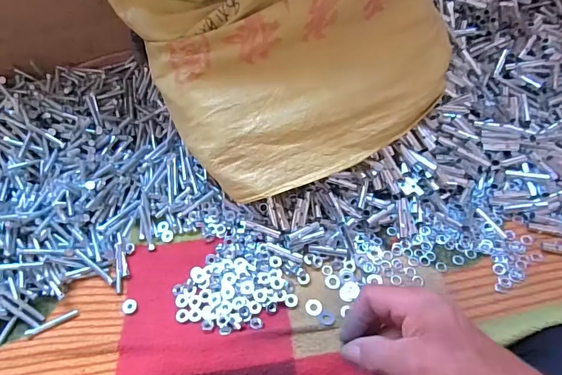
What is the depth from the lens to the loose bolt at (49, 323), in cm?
44.5
